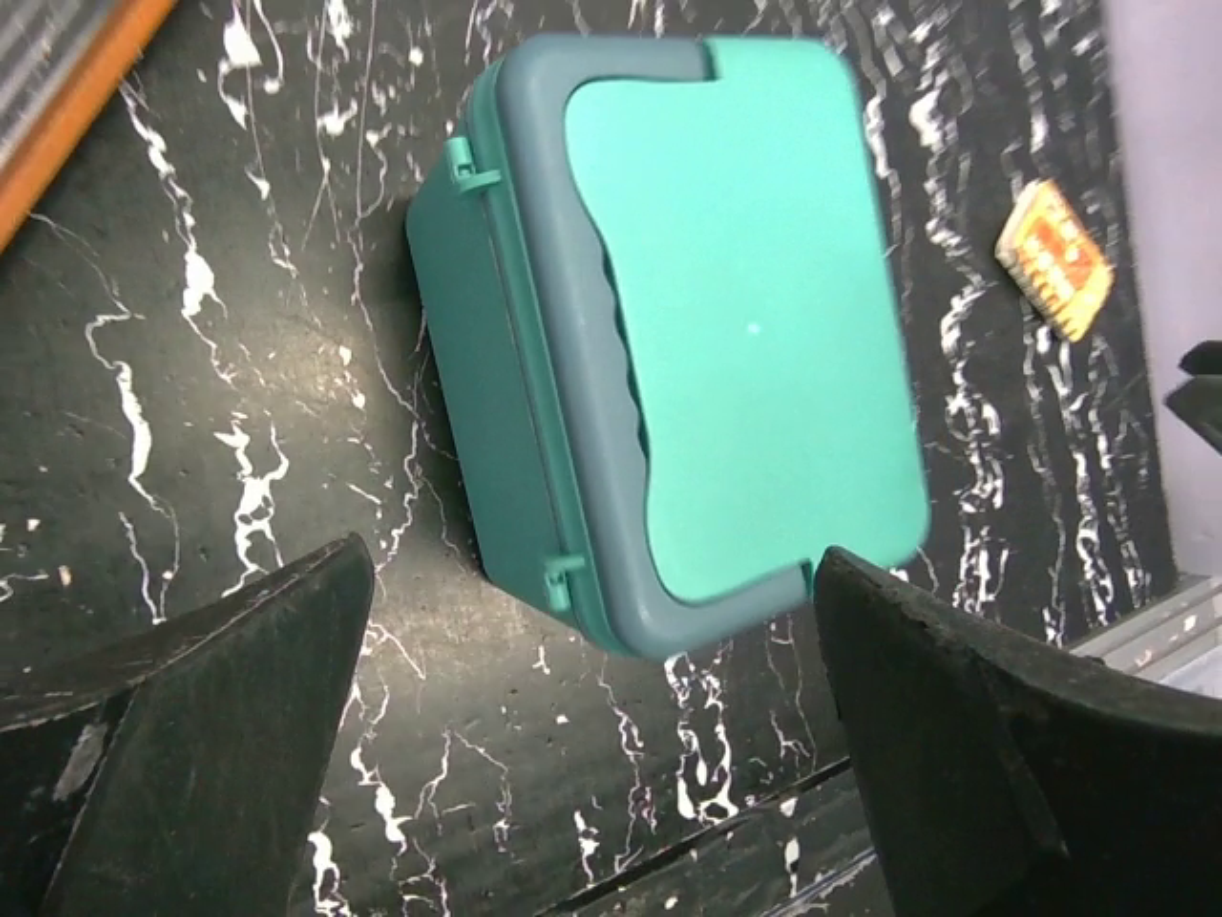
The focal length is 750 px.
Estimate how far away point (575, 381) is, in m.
0.237
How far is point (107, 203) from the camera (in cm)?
31.0
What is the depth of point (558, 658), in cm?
39.9
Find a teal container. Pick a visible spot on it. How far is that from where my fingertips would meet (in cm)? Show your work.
Where the fingertips would meet: pixel (588, 559), depth ≈ 14.9 cm
Teal container: pixel (646, 228), depth ≈ 24.6 cm
Forward = object depth - fingertip depth = 24.6 - 14.9 = 9.7 cm
Right of the fingertips ≈ 1.8 cm
Down from the fingertips ≈ -9.6 cm
Straight-line distance = sqrt(forward^2 + right^2 + down^2) = sqrt(9.7^2 + 1.8^2 + (-9.6)^2) = 13.8 cm
